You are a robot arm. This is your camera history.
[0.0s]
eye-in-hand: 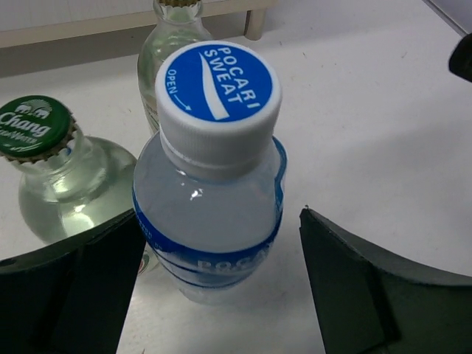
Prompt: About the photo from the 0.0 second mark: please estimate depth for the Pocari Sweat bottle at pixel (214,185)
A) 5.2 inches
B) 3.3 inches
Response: B) 3.3 inches

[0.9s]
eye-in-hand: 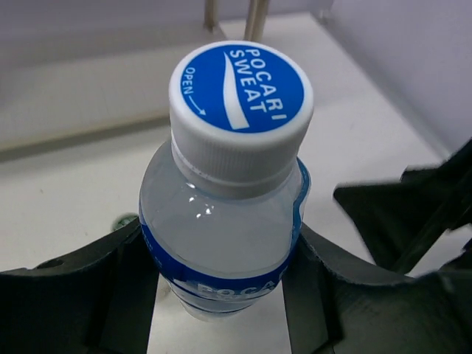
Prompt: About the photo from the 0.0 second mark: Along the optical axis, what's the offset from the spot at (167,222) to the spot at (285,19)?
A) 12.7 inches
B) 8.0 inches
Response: A) 12.7 inches

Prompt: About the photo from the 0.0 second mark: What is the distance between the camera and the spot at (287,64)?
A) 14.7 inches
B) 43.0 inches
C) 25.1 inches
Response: A) 14.7 inches

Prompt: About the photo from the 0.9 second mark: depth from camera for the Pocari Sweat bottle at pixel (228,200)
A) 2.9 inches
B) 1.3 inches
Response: A) 2.9 inches

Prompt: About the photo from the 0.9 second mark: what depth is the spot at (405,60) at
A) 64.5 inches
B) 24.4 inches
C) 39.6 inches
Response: B) 24.4 inches

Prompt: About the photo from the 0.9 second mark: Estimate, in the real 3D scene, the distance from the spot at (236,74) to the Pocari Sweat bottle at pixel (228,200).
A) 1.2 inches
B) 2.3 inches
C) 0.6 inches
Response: A) 1.2 inches

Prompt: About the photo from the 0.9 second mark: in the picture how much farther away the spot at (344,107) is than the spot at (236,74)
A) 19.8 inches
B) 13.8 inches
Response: A) 19.8 inches

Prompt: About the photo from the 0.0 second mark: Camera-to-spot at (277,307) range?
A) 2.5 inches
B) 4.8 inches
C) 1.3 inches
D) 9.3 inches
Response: D) 9.3 inches

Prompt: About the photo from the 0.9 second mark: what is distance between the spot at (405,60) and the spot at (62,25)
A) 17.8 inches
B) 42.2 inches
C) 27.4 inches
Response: C) 27.4 inches

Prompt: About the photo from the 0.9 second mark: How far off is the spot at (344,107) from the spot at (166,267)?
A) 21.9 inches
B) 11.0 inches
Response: A) 21.9 inches

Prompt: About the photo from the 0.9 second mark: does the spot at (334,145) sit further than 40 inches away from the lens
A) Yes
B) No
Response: B) No

